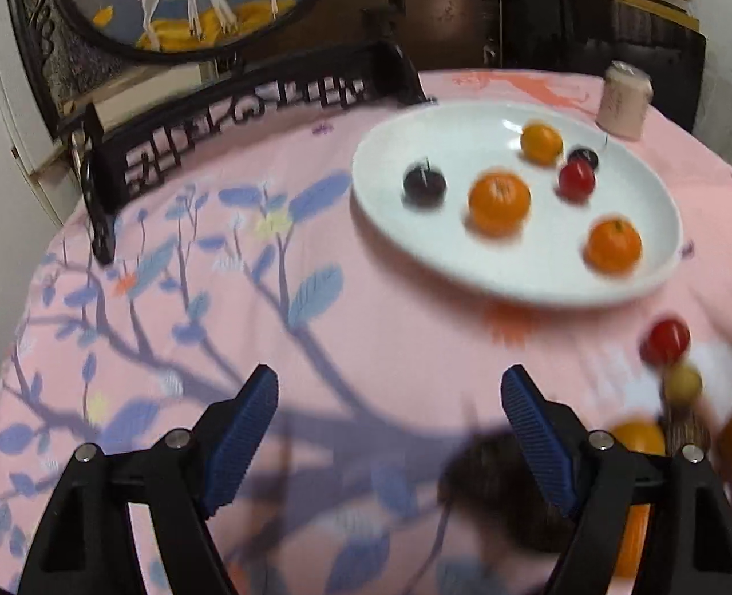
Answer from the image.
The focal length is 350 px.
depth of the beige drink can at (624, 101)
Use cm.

about 28.1 centimeters

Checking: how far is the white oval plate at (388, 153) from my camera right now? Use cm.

about 26.5 centimeters

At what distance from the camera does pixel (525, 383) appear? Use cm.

about 10.0 centimeters

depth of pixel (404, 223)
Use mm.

about 222 millimeters

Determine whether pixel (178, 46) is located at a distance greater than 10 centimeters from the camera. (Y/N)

Y

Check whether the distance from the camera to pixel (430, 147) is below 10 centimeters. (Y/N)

N

